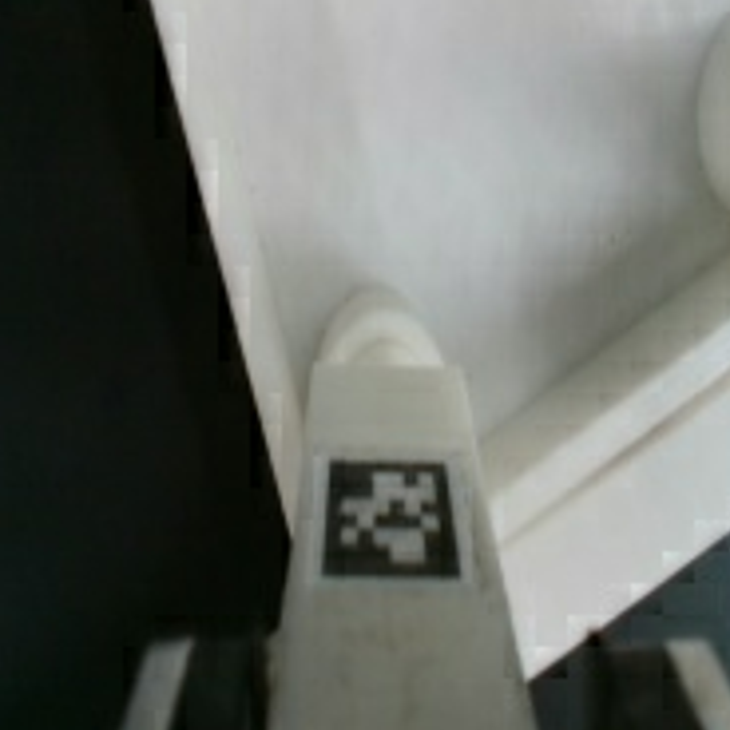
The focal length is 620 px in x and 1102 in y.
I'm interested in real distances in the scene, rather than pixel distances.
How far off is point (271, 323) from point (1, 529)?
80mm

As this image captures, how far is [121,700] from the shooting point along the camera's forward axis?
0.578 ft

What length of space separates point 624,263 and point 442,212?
2.05 inches

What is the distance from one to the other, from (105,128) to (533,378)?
0.387 feet

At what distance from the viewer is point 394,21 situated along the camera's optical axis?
15.9 cm

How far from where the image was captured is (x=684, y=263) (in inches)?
6.81

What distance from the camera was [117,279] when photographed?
0.535 feet

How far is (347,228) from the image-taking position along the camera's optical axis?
16.3 centimetres

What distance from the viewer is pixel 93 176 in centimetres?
16.0

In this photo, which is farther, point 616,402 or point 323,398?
point 616,402

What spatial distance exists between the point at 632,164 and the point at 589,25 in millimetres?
25

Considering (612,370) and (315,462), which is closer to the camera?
(315,462)

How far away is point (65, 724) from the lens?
17.5 centimetres

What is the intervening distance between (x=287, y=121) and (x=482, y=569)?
0.333 ft

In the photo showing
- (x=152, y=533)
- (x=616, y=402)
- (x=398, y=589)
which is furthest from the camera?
(x=152, y=533)

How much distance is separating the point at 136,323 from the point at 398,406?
0.09 metres

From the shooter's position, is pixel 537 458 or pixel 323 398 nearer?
pixel 323 398

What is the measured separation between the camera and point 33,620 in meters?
0.17

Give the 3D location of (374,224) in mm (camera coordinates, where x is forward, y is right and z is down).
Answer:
(164, 3, -21)

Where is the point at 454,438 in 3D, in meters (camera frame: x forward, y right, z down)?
(0.096, 0.014, 0.006)

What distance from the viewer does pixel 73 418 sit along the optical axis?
0.17m

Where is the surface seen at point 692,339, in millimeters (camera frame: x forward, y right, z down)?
(153, 81, -4)

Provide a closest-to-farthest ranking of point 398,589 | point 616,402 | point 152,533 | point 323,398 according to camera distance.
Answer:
point 398,589 → point 323,398 → point 616,402 → point 152,533
